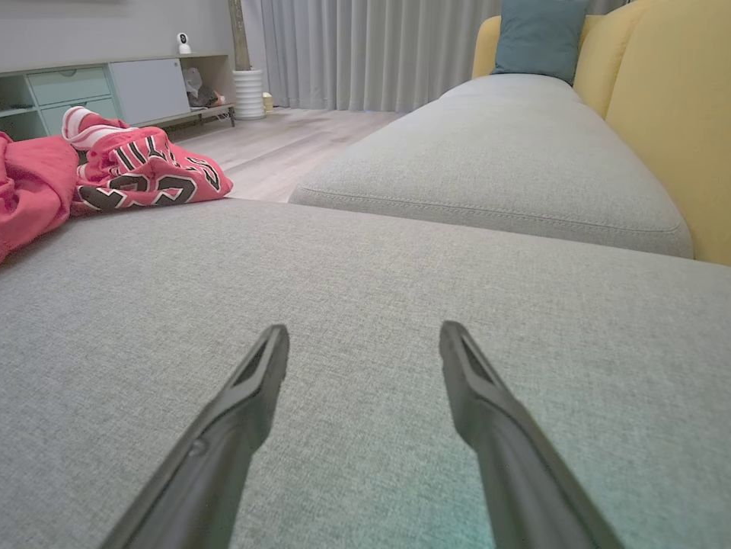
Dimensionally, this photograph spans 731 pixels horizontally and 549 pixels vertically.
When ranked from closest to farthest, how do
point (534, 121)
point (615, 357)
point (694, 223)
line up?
1. point (615, 357)
2. point (694, 223)
3. point (534, 121)

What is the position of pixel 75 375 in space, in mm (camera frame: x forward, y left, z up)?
(168, 136, -47)

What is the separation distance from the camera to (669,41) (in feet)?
2.527

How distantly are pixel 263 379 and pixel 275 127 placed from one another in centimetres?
316.8

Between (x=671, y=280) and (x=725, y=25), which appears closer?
(x=671, y=280)

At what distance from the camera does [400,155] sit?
1.969ft

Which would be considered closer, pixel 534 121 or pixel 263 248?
pixel 263 248

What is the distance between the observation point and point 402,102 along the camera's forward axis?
3.543 m

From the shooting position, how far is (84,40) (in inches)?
86.28

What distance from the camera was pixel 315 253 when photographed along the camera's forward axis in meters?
0.268

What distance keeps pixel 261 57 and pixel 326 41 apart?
0.648 m

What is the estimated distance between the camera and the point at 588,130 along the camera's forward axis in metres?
0.794

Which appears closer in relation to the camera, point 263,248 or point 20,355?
point 20,355

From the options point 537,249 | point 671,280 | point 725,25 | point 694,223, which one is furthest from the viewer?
point 725,25

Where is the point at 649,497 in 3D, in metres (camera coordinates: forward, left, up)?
(0.113, -0.091, -0.071)

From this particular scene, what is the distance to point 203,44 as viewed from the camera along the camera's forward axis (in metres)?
3.005

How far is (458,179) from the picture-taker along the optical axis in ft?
1.720

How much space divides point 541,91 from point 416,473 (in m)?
1.695

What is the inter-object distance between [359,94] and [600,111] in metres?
2.716

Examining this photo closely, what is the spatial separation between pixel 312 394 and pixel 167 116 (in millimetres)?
2754

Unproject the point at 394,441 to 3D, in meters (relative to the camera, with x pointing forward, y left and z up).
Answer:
(0.133, -0.011, -0.061)

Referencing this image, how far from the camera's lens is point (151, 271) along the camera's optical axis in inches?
9.77

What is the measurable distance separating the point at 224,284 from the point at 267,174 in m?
1.721
